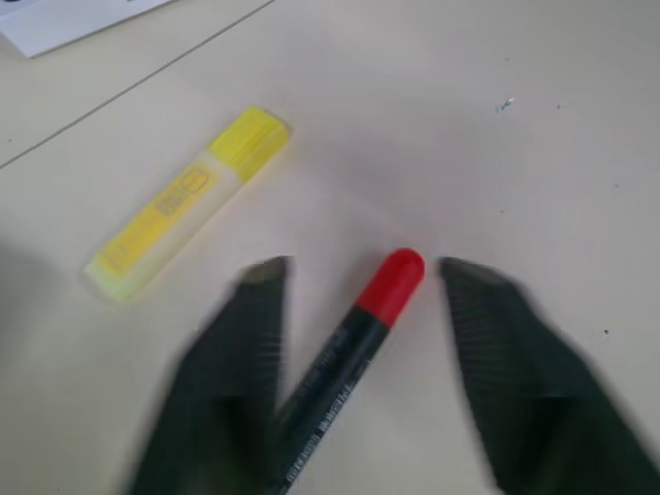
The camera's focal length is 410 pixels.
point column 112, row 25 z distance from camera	24.6 cm
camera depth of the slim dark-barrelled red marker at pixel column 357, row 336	14.6 cm
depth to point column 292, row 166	19.4 cm
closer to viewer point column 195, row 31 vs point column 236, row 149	point column 236, row 149
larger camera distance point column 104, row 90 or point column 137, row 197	point column 104, row 90
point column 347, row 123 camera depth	20.1 cm
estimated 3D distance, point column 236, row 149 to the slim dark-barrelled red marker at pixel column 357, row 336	10.4 cm
